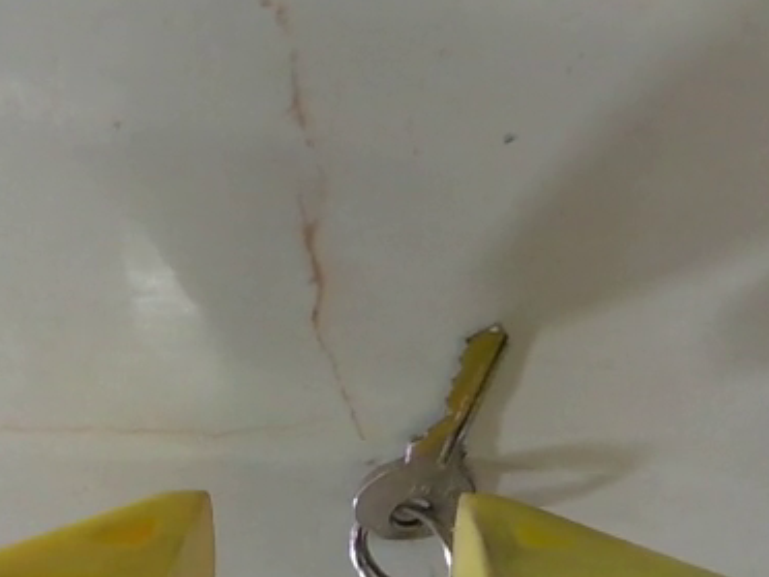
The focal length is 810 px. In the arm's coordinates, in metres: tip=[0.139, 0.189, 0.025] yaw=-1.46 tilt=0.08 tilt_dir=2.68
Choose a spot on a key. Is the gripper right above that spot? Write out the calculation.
Key: at (433, 478)
Going straight down, the gripper lands at: (339, 459)
Error right in the image ≈ 0.012 m
Error up in the image ≈ -0.002 m
Image right, in the arm's axes = (cos(yaw), sin(yaw)) = (cos(-1.46), sin(-1.46)) = (0.111, -0.994)
Image up, in the arm's axes = (-sin(yaw), cos(yaw)) = (0.994, 0.111)
Move = error right × image right + error up × image up = 0.012 × (0.111, -0.994) + (-0.002) × (0.994, 0.111) = (-0.001, -0.012) m
Goal = tip + move = (0.139, 0.189) + (-0.001, -0.012) = (0.138, 0.177) m
Distance to move = √((-0.001)² + (-0.012)²) = 0.012 m
Lined up (within 0.02 m)? 0.012 < 0.02, so yes
